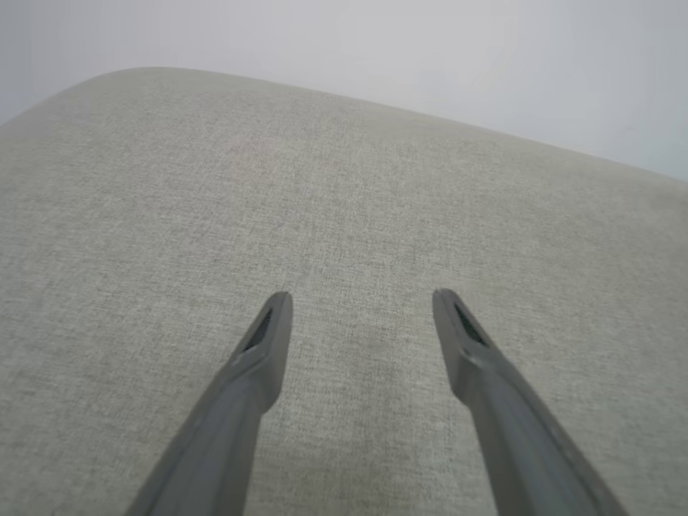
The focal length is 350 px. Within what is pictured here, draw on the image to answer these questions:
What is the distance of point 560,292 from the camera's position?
0.190 meters

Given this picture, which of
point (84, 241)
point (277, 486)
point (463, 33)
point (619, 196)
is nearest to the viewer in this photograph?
point (277, 486)

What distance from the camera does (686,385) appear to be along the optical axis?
15.9cm

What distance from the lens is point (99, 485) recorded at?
0.119 meters

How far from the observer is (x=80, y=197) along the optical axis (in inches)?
8.15

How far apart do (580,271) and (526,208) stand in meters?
0.059

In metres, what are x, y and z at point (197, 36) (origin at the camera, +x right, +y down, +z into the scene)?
(-0.190, -0.287, 0.456)

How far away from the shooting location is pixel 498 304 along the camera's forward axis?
17.9 cm

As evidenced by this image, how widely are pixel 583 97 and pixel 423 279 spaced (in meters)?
0.458

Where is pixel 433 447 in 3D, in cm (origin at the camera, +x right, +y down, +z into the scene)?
(3.4, 7.3, 13.5)

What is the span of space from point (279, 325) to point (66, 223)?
16.7 centimetres

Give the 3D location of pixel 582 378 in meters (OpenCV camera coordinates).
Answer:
(0.109, 0.056, 0.157)

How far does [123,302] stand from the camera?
0.161m

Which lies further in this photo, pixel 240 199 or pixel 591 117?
pixel 591 117

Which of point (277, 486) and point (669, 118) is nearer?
point (277, 486)

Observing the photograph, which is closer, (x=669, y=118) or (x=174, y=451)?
(x=174, y=451)

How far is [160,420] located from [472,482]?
11.6 centimetres

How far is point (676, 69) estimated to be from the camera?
0.420 metres

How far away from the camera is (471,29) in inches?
16.37

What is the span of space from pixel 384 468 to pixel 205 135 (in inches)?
9.71

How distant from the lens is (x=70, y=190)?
211 mm

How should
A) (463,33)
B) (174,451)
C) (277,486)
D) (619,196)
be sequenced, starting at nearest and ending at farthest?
1. (174,451)
2. (277,486)
3. (619,196)
4. (463,33)

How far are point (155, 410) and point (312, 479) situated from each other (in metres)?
0.063
